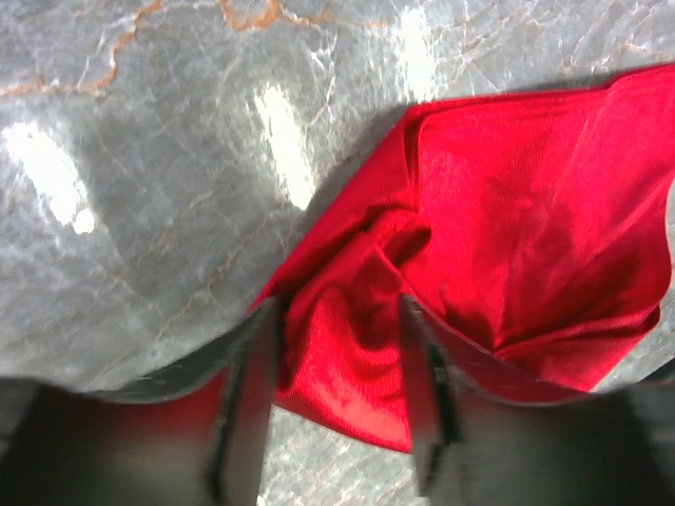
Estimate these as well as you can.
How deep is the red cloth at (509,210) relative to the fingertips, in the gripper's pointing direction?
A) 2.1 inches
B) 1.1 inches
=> A
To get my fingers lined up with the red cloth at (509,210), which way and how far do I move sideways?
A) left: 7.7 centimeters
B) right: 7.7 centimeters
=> B
